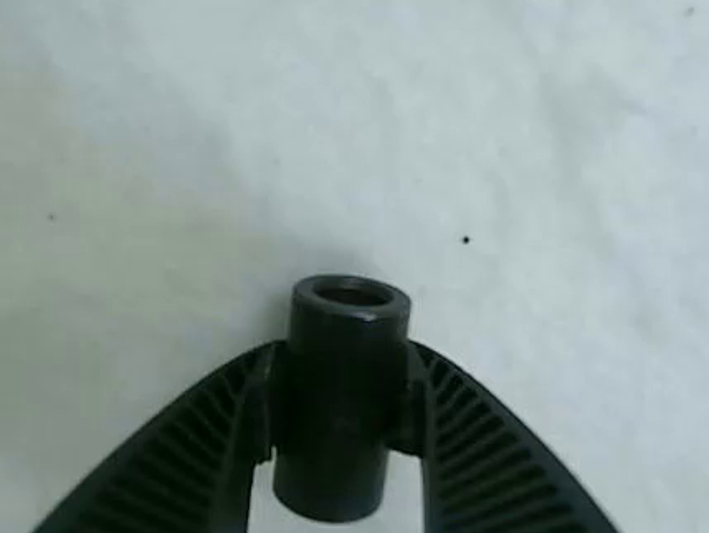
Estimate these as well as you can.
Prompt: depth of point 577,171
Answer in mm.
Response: 119 mm.

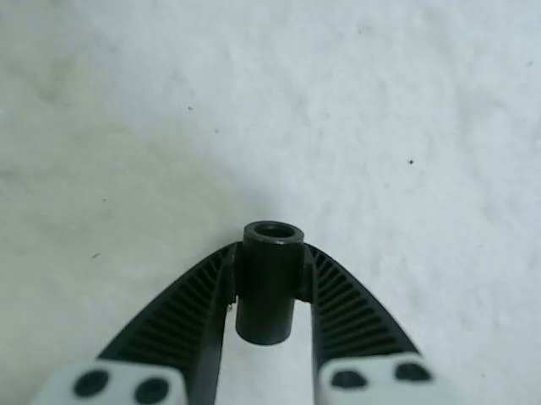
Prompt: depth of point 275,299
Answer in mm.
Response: 119 mm.

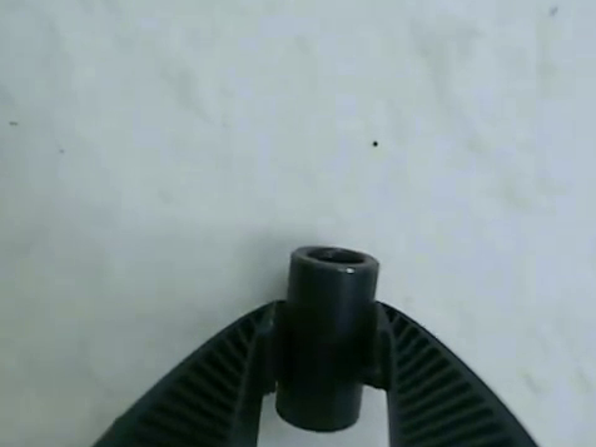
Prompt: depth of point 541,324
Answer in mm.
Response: 128 mm.

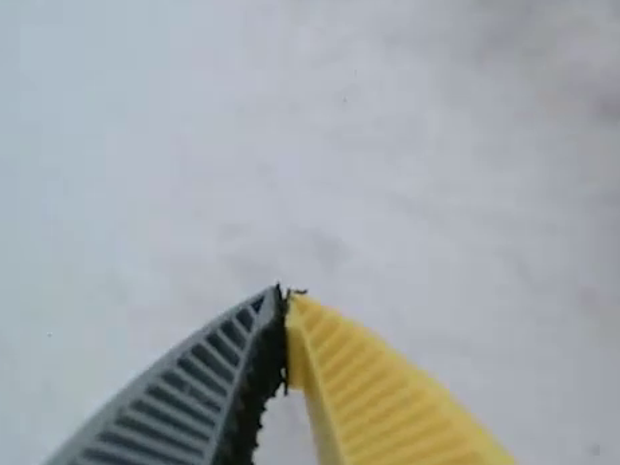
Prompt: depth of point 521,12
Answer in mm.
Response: 185 mm.

